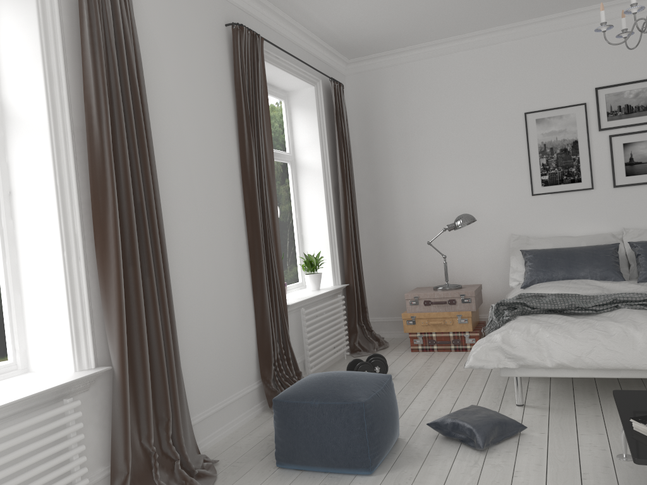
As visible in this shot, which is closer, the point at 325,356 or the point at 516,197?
the point at 325,356

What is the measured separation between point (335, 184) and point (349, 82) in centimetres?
130

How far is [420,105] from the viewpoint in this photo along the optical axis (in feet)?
19.2

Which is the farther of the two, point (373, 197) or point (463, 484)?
point (373, 197)

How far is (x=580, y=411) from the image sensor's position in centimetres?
331

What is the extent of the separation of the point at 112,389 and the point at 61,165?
1.05 metres

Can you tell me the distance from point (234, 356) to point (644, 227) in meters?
3.90

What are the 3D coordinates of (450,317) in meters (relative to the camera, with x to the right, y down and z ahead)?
(1.16, 0.68, 5.11)

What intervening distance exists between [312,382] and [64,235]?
4.67ft

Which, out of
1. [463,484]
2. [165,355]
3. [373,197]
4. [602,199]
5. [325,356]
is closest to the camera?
[463,484]

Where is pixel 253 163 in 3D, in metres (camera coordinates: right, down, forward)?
(-0.49, -0.55, 3.92)

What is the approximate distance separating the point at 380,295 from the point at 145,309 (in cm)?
369

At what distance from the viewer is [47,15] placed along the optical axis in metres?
2.52

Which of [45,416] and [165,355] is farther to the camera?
[165,355]

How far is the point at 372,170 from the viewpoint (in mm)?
6075

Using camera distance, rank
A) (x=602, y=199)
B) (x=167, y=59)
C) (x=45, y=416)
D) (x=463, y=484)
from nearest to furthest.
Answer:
1. (x=45, y=416)
2. (x=463, y=484)
3. (x=167, y=59)
4. (x=602, y=199)

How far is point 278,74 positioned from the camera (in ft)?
16.0

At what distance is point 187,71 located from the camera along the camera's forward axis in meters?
3.44

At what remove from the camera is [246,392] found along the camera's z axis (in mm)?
3730

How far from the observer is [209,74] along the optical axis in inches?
144

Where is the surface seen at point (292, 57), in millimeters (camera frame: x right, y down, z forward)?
(-273, -1618, 4888)

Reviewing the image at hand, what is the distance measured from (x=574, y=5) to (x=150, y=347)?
4692 millimetres

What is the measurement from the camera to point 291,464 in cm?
284
